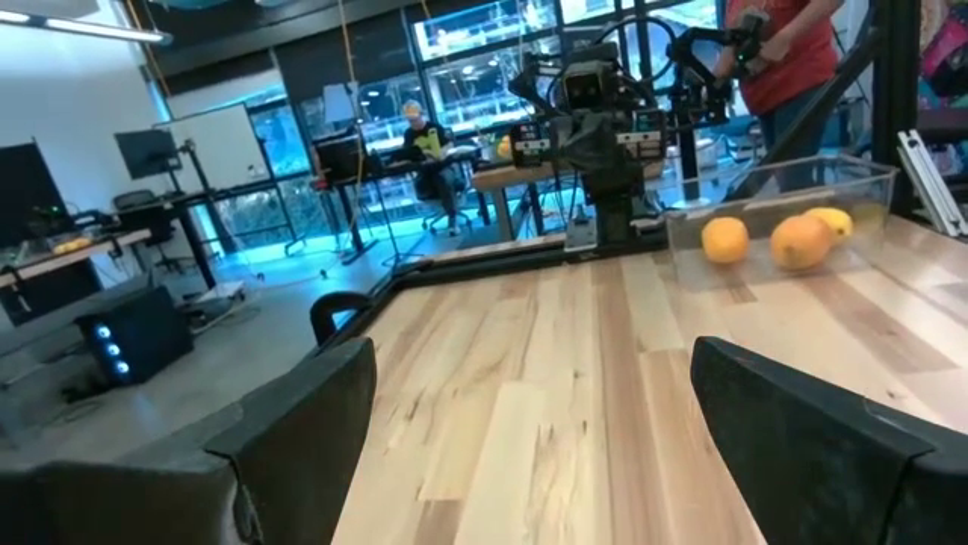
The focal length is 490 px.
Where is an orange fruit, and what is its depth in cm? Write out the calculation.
Pixel: (723, 232)
Edges: (725, 217), (725, 264)
Size in the image = 264 - 217 = 47 px
True size ≈ 5.4 cm
Distance from the camera = focal length × true size / size in the image = 490 × 5.4 / 47 = 56.3 cm
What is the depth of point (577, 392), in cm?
43.5
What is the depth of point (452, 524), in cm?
32.5
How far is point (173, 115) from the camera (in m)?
4.703
